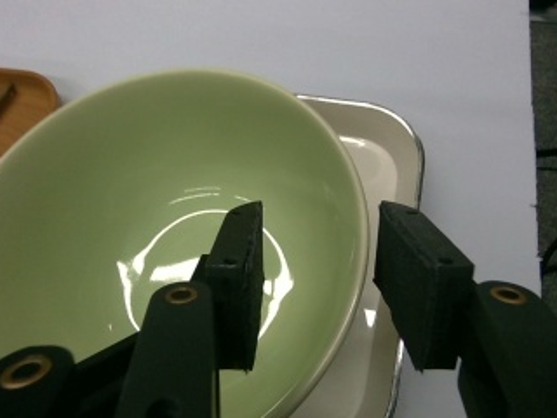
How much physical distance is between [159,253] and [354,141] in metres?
0.11

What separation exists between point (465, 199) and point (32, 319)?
0.579 ft

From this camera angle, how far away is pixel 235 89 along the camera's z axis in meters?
0.13

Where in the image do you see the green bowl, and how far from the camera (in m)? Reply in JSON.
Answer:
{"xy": [94, 227], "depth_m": 0.150}

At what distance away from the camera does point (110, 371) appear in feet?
0.21

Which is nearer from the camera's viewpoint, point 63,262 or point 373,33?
point 63,262

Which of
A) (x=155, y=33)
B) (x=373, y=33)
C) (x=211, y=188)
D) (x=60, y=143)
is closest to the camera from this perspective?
(x=60, y=143)

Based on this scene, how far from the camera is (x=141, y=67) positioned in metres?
0.23

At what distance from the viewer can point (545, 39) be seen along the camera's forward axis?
985 millimetres

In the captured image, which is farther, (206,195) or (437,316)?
(206,195)

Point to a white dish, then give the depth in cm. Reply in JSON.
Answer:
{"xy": [387, 157], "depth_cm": 18.1}

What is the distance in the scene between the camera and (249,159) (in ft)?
0.48

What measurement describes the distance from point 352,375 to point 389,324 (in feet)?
0.08

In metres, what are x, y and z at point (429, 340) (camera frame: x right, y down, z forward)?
(0.029, 0.025, 0.072)

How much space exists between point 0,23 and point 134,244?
0.22 meters

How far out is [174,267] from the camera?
0.16 metres

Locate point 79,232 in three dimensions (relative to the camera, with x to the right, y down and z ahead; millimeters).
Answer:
(-76, 9, 145)

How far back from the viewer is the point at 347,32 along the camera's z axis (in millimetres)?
222

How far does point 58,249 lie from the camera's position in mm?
139
